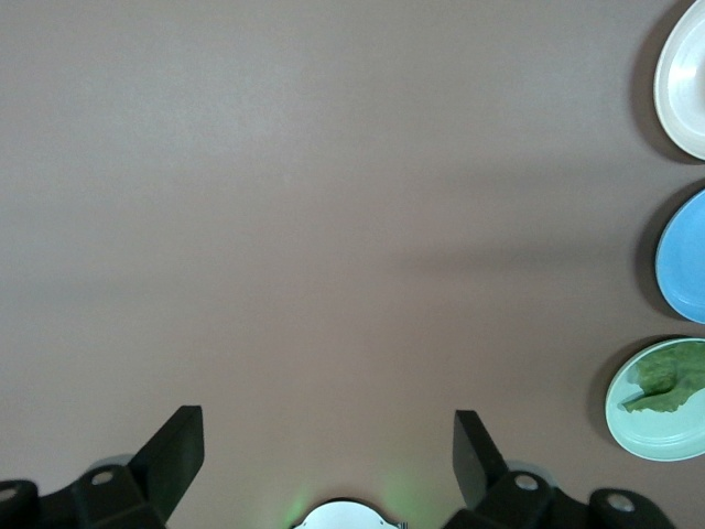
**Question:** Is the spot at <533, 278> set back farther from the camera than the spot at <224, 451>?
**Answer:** no

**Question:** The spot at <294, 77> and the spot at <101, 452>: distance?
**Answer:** 63.4 cm

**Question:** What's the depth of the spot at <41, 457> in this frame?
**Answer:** 67.4 cm

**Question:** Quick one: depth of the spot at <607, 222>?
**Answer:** 54.3 cm

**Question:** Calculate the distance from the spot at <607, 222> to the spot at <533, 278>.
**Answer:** 11.5 cm

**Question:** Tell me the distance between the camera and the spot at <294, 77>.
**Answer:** 50.1 cm

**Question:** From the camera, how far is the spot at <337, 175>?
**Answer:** 53.4 cm

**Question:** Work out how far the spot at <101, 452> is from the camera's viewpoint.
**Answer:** 66.8 cm

